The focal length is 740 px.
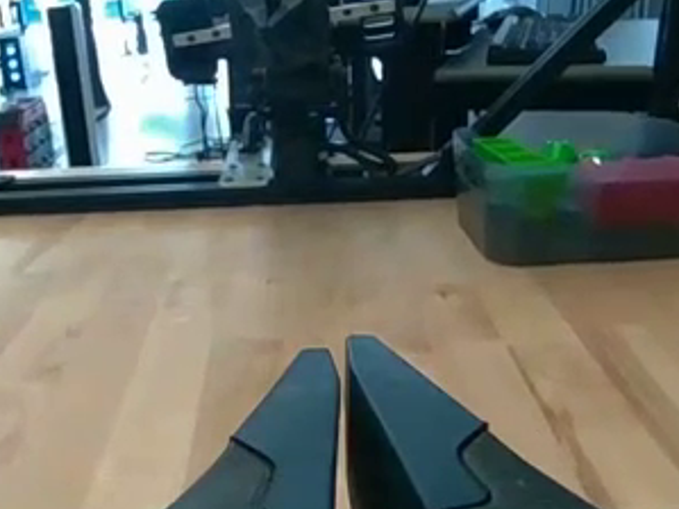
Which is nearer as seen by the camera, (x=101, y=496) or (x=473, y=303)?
(x=101, y=496)

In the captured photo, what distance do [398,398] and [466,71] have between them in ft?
3.422

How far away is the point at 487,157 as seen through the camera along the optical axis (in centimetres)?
63.5

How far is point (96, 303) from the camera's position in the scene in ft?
1.774

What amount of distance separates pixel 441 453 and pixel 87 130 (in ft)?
12.365

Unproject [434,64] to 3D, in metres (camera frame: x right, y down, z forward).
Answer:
(0.132, -0.268, 1.068)

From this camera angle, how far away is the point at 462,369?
1.477 ft

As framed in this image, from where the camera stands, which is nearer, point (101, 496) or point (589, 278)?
point (101, 496)

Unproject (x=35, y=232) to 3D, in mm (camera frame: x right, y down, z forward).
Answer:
(-298, -21, 693)

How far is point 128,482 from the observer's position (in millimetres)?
351

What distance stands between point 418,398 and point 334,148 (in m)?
0.704

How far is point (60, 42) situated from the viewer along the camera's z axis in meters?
3.441

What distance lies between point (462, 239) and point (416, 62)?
0.467 m

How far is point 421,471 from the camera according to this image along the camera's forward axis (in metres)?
0.069

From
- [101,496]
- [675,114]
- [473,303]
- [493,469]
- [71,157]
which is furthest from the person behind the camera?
[71,157]

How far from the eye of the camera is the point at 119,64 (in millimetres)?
4507

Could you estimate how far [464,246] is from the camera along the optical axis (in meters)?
0.637

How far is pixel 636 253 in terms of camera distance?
599 millimetres

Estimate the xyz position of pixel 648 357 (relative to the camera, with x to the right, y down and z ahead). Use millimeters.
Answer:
(183, 62, 461)

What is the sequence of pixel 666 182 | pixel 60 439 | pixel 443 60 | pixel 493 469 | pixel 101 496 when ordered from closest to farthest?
pixel 493 469, pixel 101 496, pixel 60 439, pixel 666 182, pixel 443 60

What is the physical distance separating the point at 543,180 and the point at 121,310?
32.8cm

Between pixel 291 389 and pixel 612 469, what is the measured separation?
31.9 centimetres

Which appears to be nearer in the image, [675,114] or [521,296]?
[521,296]
